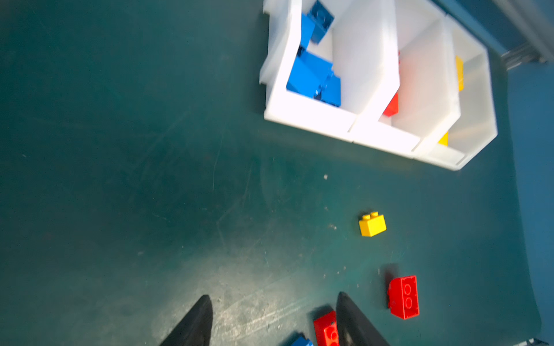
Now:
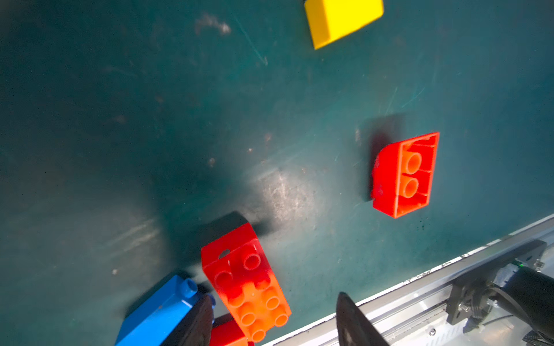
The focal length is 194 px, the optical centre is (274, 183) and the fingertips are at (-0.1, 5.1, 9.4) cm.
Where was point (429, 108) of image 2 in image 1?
[408, 262]
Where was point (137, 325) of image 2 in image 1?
out of view
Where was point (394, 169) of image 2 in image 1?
[400, 290]
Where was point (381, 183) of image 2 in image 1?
[394, 297]
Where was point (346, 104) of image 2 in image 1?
[373, 257]
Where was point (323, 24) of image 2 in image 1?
[367, 229]
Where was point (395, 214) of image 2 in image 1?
[404, 317]
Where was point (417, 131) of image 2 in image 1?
[404, 273]
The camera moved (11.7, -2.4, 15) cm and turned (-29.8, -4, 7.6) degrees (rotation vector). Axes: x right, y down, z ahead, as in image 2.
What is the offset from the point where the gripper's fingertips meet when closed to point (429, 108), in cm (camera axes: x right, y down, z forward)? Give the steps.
In image 1: (408, 262)
Lens distortion: small, but non-square pixels can throw off triangulation
Depth by eye ≈ 14.3 cm
Right of the camera ≈ 11.5 cm
Down from the camera ≈ -5.2 cm
Offset = (right, down, depth) − fingertips = (11.5, -5.2, 14.3) − (-0.1, 5.1, 9.4) = (11.6, -10.3, 4.9) cm
If I closed now, would that point be between the fingertips? no
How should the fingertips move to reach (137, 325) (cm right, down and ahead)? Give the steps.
In image 1: out of view, so can't triangulate
Depth by eye ≈ 9.9 cm
Right of the camera ≈ -7.0 cm
Down from the camera ≈ 6.7 cm
Offset = (right, down, depth) − fingertips = (-7.0, 6.7, 9.9) − (-0.1, 5.1, 9.4) = (-6.9, 1.6, 0.5) cm
If I closed now, would that point be between the fingertips? no
